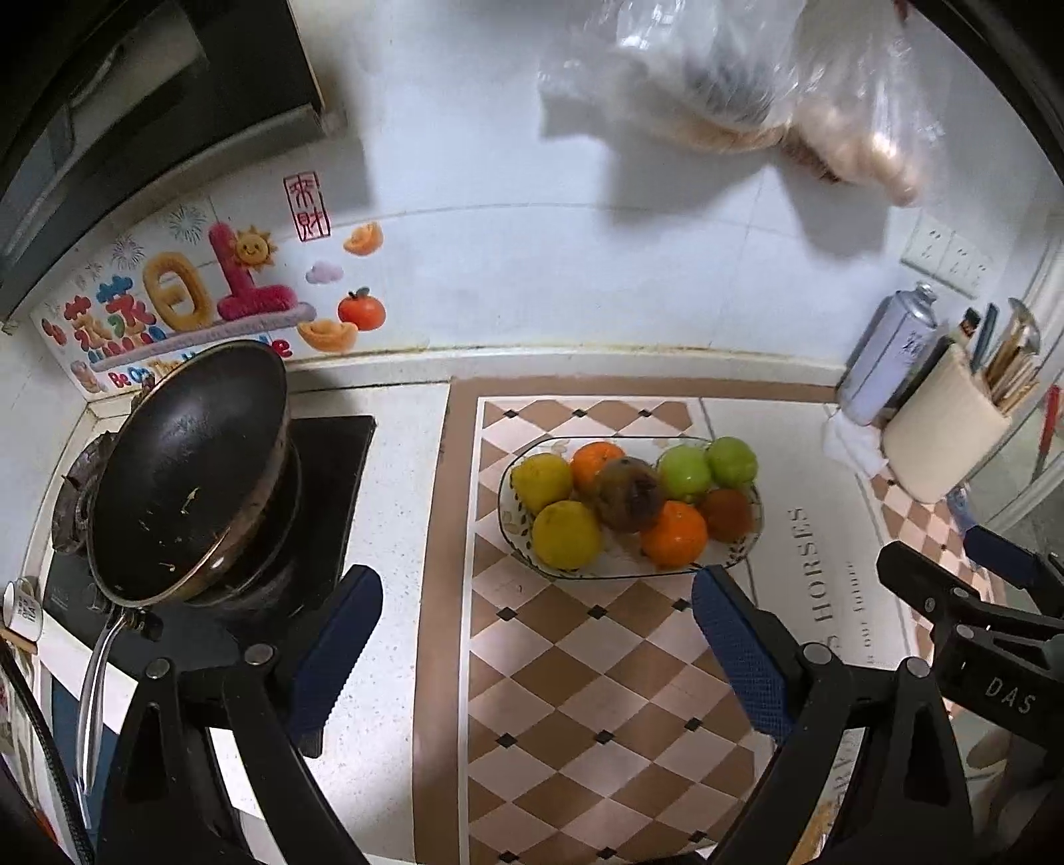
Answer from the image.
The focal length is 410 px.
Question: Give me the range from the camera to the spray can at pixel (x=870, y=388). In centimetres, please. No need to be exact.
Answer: ~44 cm.

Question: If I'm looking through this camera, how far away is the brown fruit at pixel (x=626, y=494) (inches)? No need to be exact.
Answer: ~13 in.

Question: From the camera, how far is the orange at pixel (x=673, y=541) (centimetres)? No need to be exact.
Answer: ~34 cm.

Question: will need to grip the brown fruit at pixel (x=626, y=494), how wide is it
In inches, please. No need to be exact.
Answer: ~2 in.

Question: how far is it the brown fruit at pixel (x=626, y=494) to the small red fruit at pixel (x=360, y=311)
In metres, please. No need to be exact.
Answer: ~0.37 m.

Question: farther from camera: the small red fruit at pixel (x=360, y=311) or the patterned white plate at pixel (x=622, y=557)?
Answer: The small red fruit.

